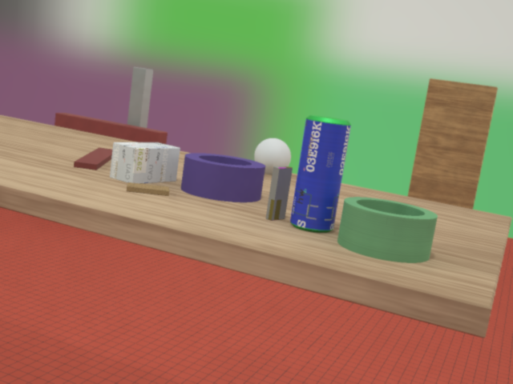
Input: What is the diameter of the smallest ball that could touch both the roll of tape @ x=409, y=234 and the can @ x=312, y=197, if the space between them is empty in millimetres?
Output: 17
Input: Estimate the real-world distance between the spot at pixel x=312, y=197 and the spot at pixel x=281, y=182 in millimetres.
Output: 54
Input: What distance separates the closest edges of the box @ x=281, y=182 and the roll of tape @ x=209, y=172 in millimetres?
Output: 80
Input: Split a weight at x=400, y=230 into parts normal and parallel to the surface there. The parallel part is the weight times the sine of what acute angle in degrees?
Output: 90
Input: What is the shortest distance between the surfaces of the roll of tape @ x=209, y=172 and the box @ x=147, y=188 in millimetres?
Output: 26
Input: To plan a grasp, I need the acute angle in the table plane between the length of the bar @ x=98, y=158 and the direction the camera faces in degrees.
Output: 4
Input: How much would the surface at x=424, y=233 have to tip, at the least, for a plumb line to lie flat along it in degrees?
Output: 0
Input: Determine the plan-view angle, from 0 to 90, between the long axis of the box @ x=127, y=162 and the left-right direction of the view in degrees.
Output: 55
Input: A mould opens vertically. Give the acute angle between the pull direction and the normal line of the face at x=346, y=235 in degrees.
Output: 90
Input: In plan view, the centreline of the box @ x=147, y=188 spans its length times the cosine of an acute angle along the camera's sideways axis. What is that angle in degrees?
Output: 8
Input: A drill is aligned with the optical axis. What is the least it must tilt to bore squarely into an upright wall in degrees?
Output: 10
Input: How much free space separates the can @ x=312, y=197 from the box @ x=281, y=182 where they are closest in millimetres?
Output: 16
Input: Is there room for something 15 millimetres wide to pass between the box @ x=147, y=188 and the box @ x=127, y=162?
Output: yes
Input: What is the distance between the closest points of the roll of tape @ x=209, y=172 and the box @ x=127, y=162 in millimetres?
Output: 26
